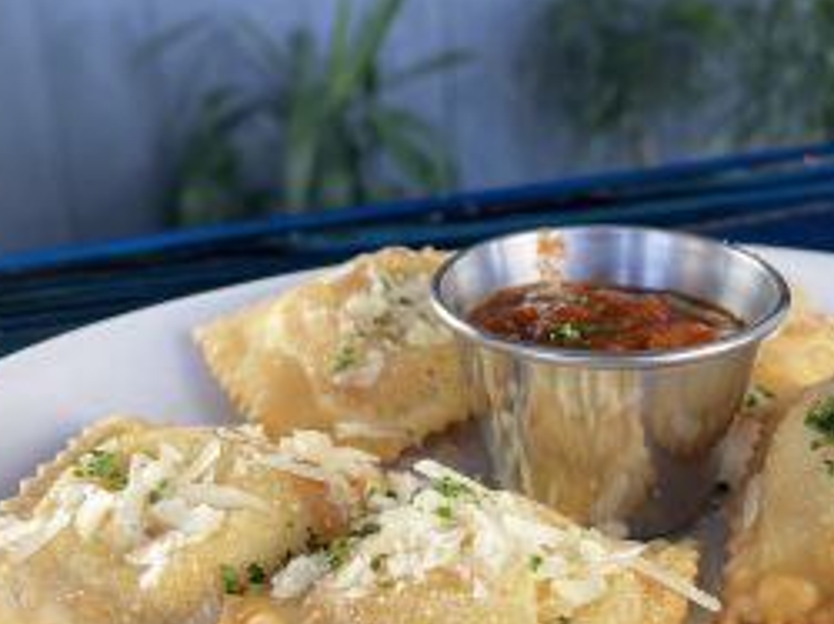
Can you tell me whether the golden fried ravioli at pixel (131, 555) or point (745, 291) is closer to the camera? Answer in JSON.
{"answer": "golden fried ravioli at pixel (131, 555)"}
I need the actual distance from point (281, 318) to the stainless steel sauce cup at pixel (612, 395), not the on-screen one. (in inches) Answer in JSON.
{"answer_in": 2.8}
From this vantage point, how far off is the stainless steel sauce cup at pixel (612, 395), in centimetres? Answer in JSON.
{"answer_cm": 32.0}
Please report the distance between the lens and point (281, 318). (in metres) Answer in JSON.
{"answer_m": 0.358}
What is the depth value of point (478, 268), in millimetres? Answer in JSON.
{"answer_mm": 351}
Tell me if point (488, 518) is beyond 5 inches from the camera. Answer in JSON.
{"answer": true}
